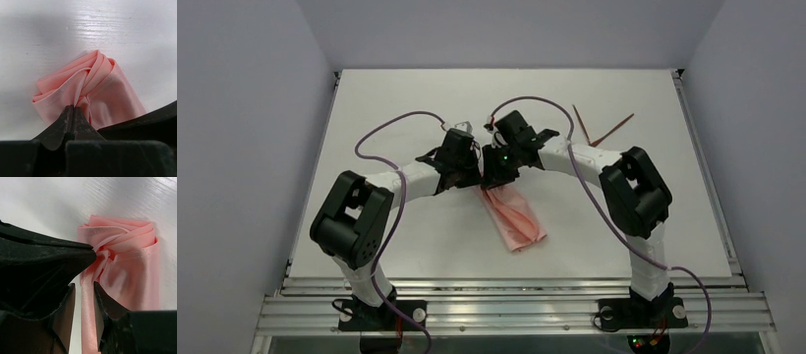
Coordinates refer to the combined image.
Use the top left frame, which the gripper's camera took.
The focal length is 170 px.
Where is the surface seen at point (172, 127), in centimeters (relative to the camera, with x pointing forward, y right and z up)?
(11.0, 5.2, -2.4)

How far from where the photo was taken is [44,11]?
0.462 ft

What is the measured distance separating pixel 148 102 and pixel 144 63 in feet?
0.17

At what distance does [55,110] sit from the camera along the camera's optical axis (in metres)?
0.15

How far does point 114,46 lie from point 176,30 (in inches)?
3.43

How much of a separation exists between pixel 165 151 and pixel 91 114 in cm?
13.7

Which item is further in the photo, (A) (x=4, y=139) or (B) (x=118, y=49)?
(B) (x=118, y=49)

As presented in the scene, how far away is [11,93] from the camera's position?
145 millimetres

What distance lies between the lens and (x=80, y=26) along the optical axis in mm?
157

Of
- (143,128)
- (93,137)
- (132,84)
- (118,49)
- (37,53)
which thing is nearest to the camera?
(93,137)

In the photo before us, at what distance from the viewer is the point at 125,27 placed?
6.99 inches

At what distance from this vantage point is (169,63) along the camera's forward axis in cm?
21.7

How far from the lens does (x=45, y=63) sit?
151mm

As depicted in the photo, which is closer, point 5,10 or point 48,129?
point 48,129

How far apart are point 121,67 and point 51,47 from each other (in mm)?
78

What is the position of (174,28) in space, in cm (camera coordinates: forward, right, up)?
(20.7, 10.1, 7.0)

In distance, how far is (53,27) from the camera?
0.482ft
